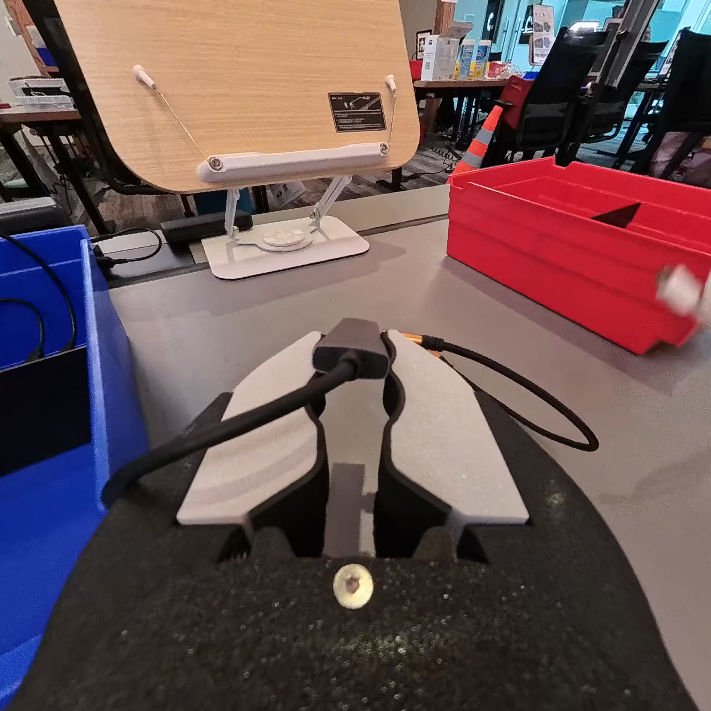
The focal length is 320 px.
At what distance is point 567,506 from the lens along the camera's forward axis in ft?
0.21

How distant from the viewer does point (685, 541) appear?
0.18m

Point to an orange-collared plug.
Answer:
(425, 342)

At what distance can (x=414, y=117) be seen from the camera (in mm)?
415

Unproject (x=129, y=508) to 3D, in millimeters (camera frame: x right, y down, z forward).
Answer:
(-44, 30, 63)

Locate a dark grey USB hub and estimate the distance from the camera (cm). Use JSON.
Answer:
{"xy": [350, 345], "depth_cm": 9.4}

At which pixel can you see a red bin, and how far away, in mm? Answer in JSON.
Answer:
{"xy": [578, 243], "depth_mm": 308}

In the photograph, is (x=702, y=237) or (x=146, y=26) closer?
(x=146, y=26)

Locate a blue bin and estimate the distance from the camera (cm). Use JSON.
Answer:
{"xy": [35, 393], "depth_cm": 19.7}

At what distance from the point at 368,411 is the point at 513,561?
0.669 feet

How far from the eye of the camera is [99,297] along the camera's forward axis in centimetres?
21.5

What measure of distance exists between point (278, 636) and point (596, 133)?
415.0 cm

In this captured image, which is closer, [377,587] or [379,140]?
[377,587]

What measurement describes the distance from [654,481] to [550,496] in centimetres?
22.5

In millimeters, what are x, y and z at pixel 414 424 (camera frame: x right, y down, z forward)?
(15, 18, 83)

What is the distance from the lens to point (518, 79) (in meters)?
2.37

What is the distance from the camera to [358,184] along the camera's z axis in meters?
3.14

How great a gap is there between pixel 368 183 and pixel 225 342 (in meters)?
3.31

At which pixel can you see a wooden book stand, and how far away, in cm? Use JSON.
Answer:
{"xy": [240, 80], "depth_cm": 32.6}

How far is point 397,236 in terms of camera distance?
52.4cm

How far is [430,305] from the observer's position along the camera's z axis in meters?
0.37

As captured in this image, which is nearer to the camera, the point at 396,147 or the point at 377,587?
the point at 377,587

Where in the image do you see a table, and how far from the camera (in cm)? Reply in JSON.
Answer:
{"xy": [557, 426], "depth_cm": 24.7}
